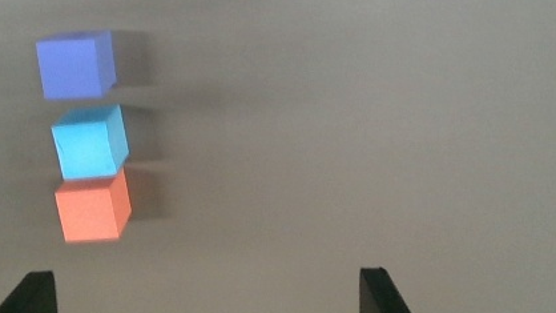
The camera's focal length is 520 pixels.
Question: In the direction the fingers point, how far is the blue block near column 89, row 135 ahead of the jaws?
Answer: 0.374 m

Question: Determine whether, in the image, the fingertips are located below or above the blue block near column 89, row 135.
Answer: Below

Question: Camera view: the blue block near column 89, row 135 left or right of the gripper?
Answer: Left

